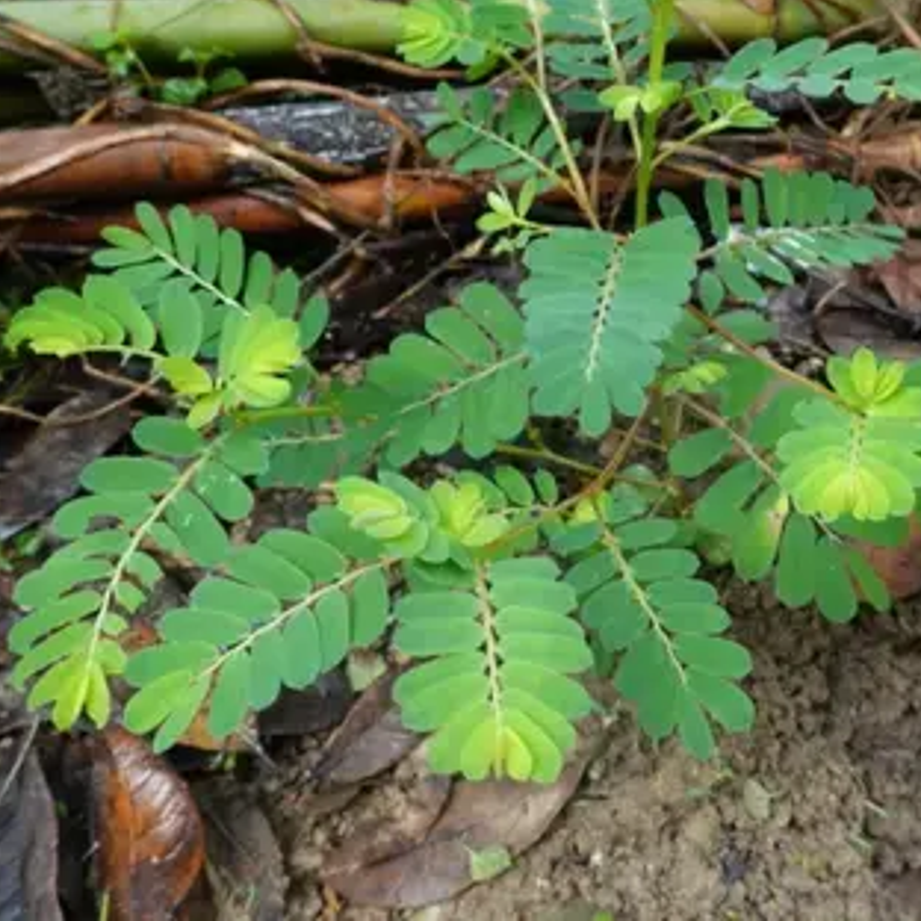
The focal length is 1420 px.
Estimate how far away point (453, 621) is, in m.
0.174
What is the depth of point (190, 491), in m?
0.190
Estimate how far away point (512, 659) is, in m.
0.169
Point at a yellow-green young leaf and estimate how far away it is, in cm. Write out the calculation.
Position in the image: (494, 671)
Endpoints: (491, 774), (497, 562)
Size in the image = √((497 − 491)² + (774 − 562)²) = 212 px
True size ≈ 2.5 cm
Depth = focal length × true size / size in the image = 1420 × 2.5 / 212 = 16.7 cm
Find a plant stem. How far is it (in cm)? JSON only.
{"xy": [659, 66], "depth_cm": 20.5}
